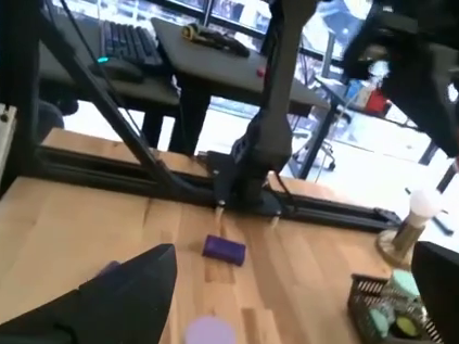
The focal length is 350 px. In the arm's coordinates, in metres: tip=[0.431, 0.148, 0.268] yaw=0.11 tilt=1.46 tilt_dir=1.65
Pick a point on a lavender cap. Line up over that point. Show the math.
Lavender cap: at (209, 342)
Where the gripper would land: below the picture
Gap right in the picture ≈ -0.012 m
Gap up in the picture ≈ 0.108 m
Picture right, in the arm's axes = (cos(yaw), sin(yaw)) = (cos(0.11), sin(0.11)) = (0.994, 0.110)
Picture up, in the arm's axes = (-sin(yaw), cos(yaw)) = (-0.110, 0.994)
Move = gap right × picture right + gap up × picture up = -0.012 × (0.994, 0.110) + 0.108 × (-0.110, 0.994) = (-0.024, 0.106) m
New position = tip + move = (0.431, 0.148) + (-0.024, 0.106) = (0.407, 0.254) m
Distance to move = √((-0.024)² + 0.106²) = 0.109 m
Already lined up (within 0.02 m)? 0.109 ≥ 0.02, so no
